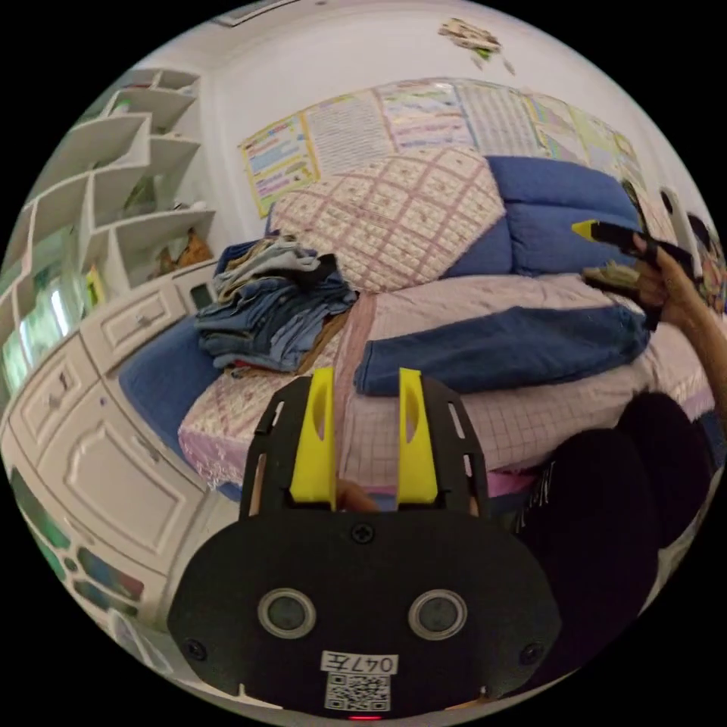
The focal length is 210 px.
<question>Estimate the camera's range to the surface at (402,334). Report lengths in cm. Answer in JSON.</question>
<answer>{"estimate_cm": 54.4}</answer>
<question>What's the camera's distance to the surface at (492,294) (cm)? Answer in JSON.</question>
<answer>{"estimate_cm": 60.9}</answer>
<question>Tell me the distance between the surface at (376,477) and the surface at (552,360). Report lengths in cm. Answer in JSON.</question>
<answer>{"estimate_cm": 36.7}</answer>
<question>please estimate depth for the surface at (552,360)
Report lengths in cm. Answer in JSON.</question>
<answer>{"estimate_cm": 30.3}</answer>
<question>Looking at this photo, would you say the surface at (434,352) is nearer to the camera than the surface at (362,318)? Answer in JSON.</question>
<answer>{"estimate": true}</answer>
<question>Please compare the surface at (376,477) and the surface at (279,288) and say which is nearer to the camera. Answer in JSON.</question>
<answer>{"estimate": "surface at (376,477)"}</answer>
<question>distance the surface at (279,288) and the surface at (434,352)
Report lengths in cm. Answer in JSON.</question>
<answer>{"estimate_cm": 43.2}</answer>
